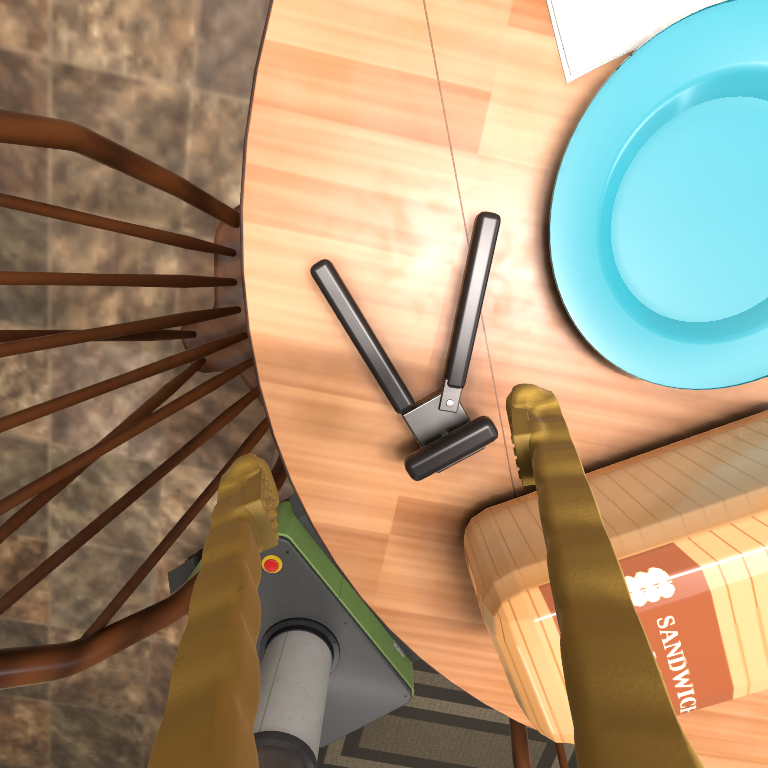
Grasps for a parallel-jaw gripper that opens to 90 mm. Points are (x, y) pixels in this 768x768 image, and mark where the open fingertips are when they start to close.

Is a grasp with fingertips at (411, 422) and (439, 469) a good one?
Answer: Yes

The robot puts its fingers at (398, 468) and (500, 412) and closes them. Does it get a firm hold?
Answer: Yes

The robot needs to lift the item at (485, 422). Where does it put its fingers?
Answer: [[395, 460], [499, 418]]

